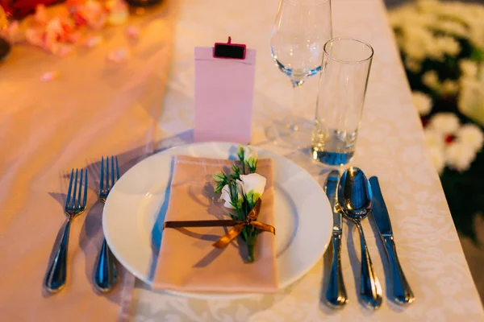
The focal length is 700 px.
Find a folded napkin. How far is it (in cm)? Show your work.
Pixel: (196, 243)
Edges: (193, 158), (227, 291)
Apparent size = sqrt((227 - 193)^2 + (291 - 158)^2) = 137 px
Physical size ≈ 16.4 cm
Distance = focal length * physical size / apparent size = 700 * 16.4 / 137 = 83.8 cm
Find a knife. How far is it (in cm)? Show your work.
Pixel: (335, 266)
Edges: (334, 170), (337, 307)
Apparent size = sqrt((337 - 334)^2 + (307 - 170)^2) = 137 px
Physical size ≈ 16.4 cm
Distance = focal length * physical size / apparent size = 700 * 16.4 / 137 = 83.8 cm
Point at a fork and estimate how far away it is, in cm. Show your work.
Pixel: (106, 254)
Edges: (104, 291), (109, 158)
Apparent size = sqrt((109 - 104)^2 + (291 - 158)^2) = 133 px
Physical size ≈ 16.1 cm
Distance = focal length * physical size / apparent size = 700 * 16.1 / 133 = 84.7 cm
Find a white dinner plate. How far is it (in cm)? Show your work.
Pixel: (151, 205)
Edges: (104, 210), (331, 218)
Apparent size = sqrt((331 - 104)^2 + (218 - 210)^2) = 227 px
Physical size ≈ 28.9 cm
Distance = focal length * physical size / apparent size = 700 * 28.9 / 227 = 89.1 cm
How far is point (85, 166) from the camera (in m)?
1.013
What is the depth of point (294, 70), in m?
1.061
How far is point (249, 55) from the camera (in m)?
0.982
